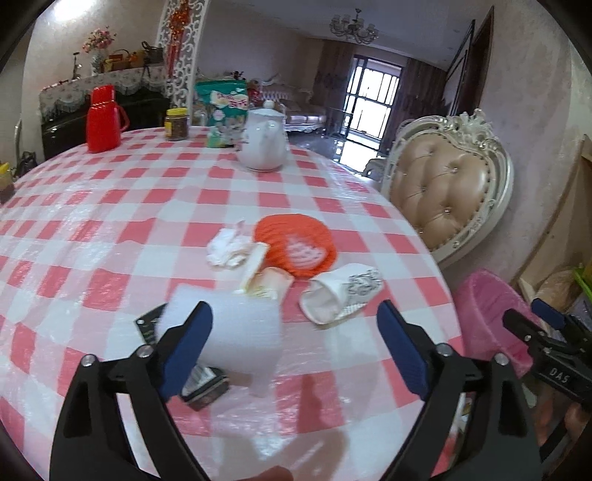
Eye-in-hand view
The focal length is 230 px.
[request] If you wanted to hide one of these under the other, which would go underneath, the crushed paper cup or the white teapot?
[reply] the crushed paper cup
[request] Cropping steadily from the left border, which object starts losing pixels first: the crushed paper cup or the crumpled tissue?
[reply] the crumpled tissue
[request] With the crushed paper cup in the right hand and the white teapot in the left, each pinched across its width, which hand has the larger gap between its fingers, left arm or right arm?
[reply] left arm
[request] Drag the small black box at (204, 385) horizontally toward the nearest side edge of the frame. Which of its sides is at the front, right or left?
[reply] left
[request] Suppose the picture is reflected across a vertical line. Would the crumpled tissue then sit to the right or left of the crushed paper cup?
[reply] right
